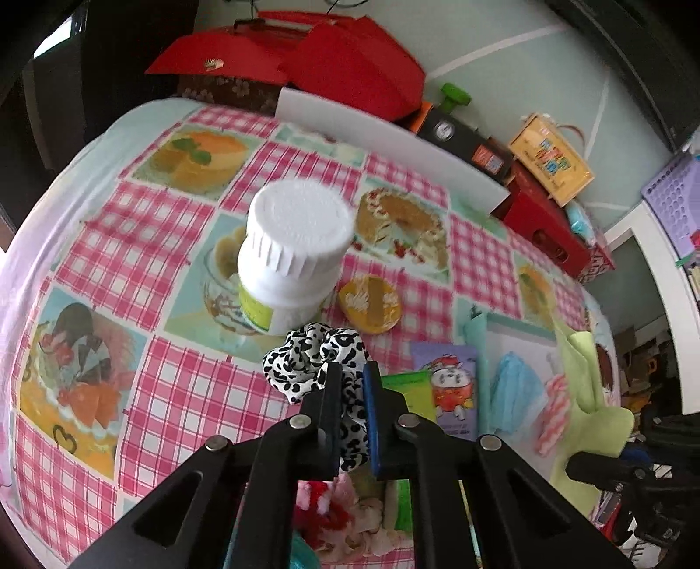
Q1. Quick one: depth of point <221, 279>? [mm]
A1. 190 mm.

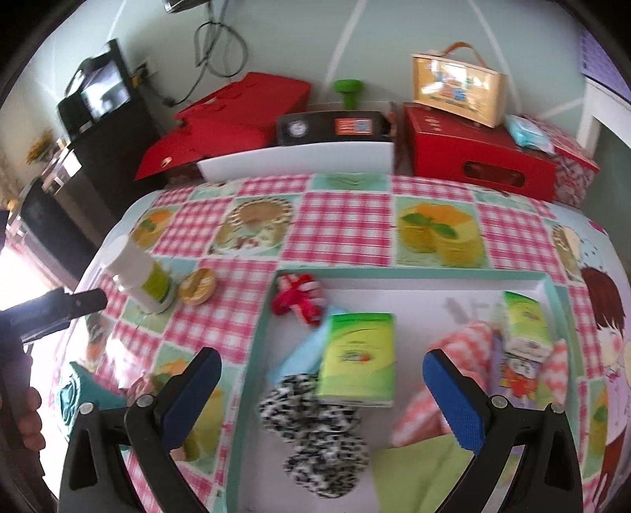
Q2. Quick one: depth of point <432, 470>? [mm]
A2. 116 mm.

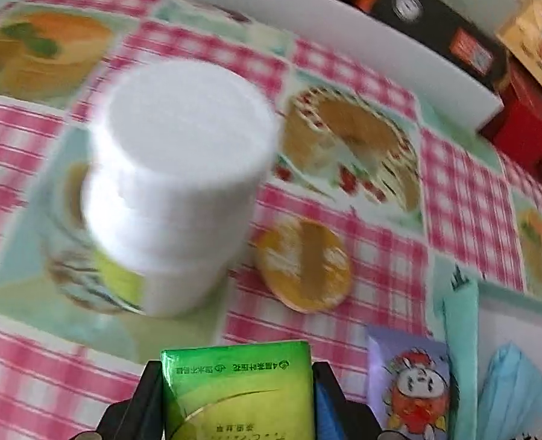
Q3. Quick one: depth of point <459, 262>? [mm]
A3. 244 mm.

